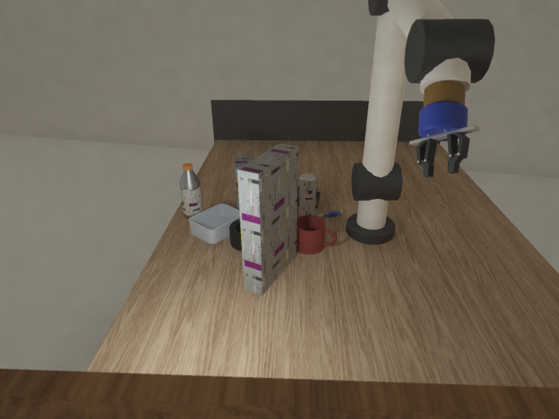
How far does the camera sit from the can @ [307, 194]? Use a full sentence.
The picture puts the can @ [307, 194] at a depth of 1.26 m.
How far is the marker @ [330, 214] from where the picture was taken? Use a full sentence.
From the lens, the marker @ [330, 214] is about 1.29 m away.
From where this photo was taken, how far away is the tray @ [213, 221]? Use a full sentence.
The distance between the lens and the tray @ [213, 221] is 1.27 m.
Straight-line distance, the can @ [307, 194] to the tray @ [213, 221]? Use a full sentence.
The distance separating the can @ [307, 194] and the tray @ [213, 221] is roughly 0.31 m.
